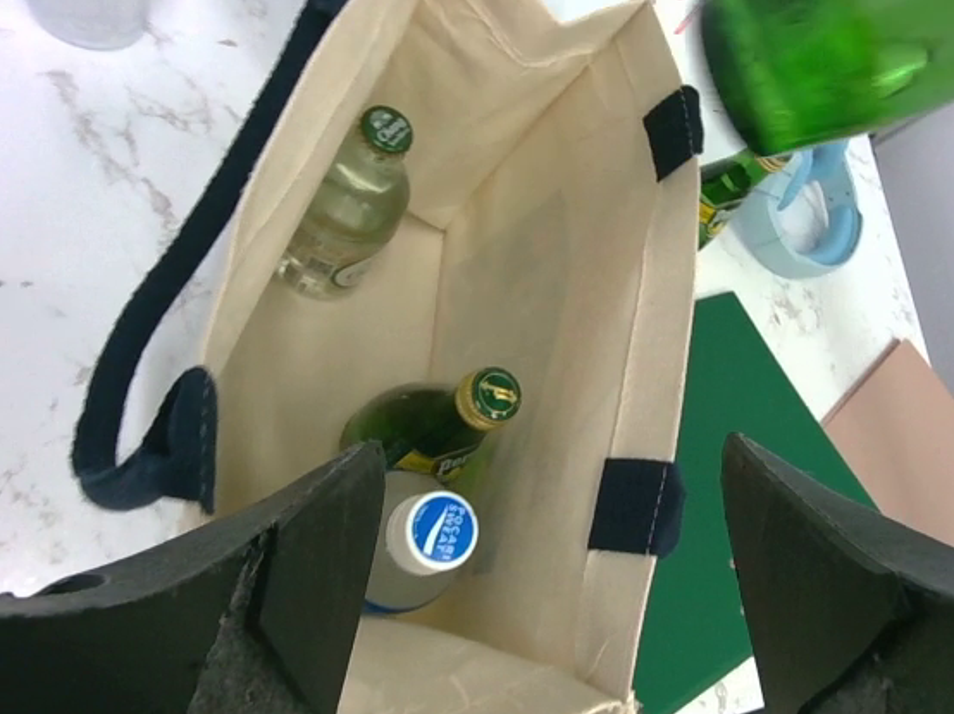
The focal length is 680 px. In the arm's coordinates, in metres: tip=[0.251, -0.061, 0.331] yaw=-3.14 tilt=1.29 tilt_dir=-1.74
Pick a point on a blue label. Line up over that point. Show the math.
Blue label: pixel (441, 520)
Where the gripper would land: (293, 563)
Gap right in the picture ≈ 0.019 m
Gap up in the picture ≈ 0.001 m
Picture right, in the arm's axes = (cos(yaw), sin(yaw)) = (cos(-3.14), sin(-3.14)) = (-1.000, -0.002)
Picture up, in the arm's axes = (-sin(yaw), cos(yaw)) = (0.002, -1.000)
Move = gap right × picture right + gap up × picture up = 0.019 × (-1.000, -0.002) + 0.001 × (0.002, -1.000) = (-0.019, -0.001) m
Target = tip + move = (0.251, -0.061) + (-0.019, -0.001) = (0.232, -0.062) m
Length of the move = √((-0.019)² + (-0.001)²) = 0.019 m
Lined up to begin with (within 0.02 m)? 0.019 < 0.02, so yes
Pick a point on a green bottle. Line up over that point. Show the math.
Green bottle: pixel (829, 45)
Where the gripper would land: (293, 563)
Gap right in the picture ≈ 0.061 m
Gap up in the picture ≈ 0.110 m
Picture right, in the arm's axes = (cos(yaw), sin(yaw)) = (cos(-3.14), sin(-3.14)) = (-1.000, -0.002)
Picture up, in the arm's axes = (-sin(yaw), cos(yaw)) = (0.002, -1.000)
Move = gap right × picture right + gap up × picture up = 0.061 × (-1.000, -0.002) + 0.110 × (0.002, -1.000) = (-0.061, -0.110) m
Target = tip + move = (0.251, -0.061) + (-0.061, -0.110) = (0.190, -0.171) m
Length of the move = √((-0.061)² + (-0.110)²) = 0.126 m
Lined up to begin with (within 0.02 m)? 0.126 ≥ 0.02, so no
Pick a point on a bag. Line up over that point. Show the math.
Bag: pixel (538, 260)
Where the gripper would land: (293, 563)
Gap right in the picture ≈ 0.100 m
Gap up in the picture ≈ 0.176 m
Picture right, in the arm's axes = (cos(yaw), sin(yaw)) = (cos(-3.14), sin(-3.14)) = (-1.000, -0.002)
Picture up, in the arm's axes = (-sin(yaw), cos(yaw)) = (0.002, -1.000)
Move = gap right × picture right + gap up × picture up = 0.100 × (-1.000, -0.002) + 0.176 × (0.002, -1.000) = (-0.100, -0.176) m
Target = tip + move = (0.251, -0.061) + (-0.100, -0.176) = (0.151, -0.237) m
Length of the move = √((-0.100)² + (-0.176)²) = 0.202 m
Lined up to begin with (within 0.02 m)? 0.202 ≥ 0.02, so no
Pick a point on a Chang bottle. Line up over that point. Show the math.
Chang bottle: pixel (353, 214)
Where the gripper would land: (293, 563)
Gap right in the picture ≈ -0.013 m, ignoring height (the point only appears right of the landing spot because of the viewpoint)
Gap up in the picture ≈ 0.174 m
Picture right, in the arm's axes = (cos(yaw), sin(yaw)) = (cos(-3.14), sin(-3.14)) = (-1.000, -0.002)
Picture up, in the arm's axes = (-sin(yaw), cos(yaw)) = (0.002, -1.000)
Move = gap right × picture right + gap up × picture up = -0.013 × (-1.000, -0.002) + 0.174 × (0.002, -1.000) = (0.013, -0.174) m
Target = tip + move = (0.251, -0.061) + (0.013, -0.174) = (0.264, -0.235) m
Length of the move = √(0.013² + (-0.174)²) = 0.174 m
Lined up to begin with (within 0.02 m)? 0.174 ≥ 0.02, so no
